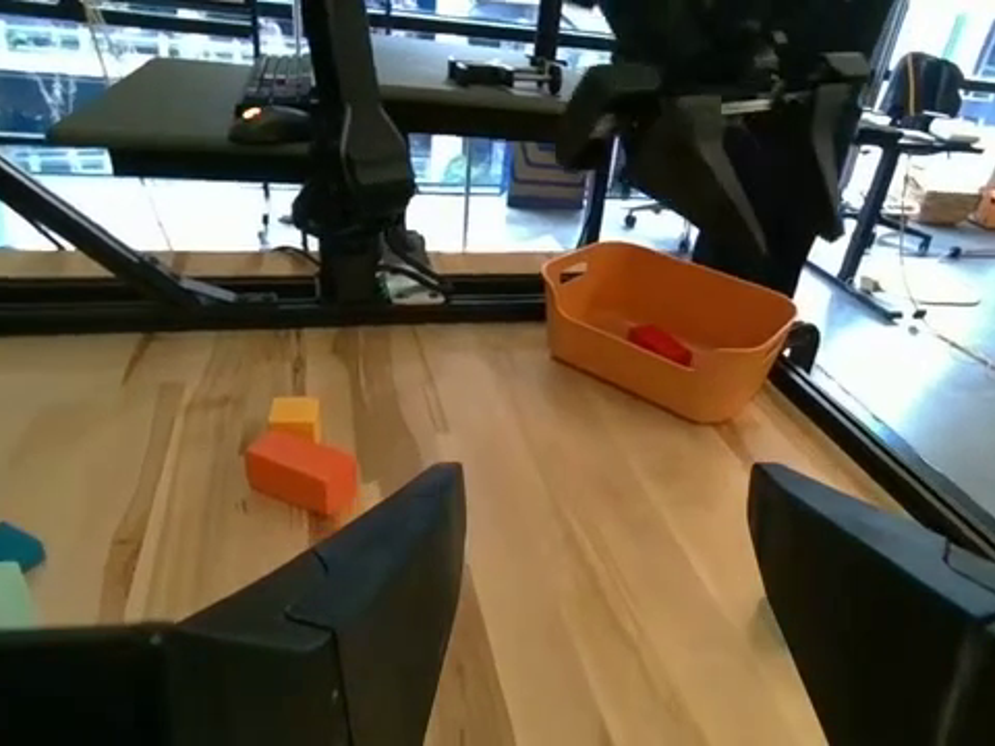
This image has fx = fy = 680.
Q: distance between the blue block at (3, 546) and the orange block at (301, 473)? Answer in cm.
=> 14.6 centimetres
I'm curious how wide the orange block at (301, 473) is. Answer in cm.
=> 3.7 centimetres
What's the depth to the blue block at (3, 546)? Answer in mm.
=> 339 millimetres
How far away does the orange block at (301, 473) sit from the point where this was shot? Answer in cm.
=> 39.7 centimetres
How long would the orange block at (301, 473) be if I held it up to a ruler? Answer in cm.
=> 6.9 centimetres
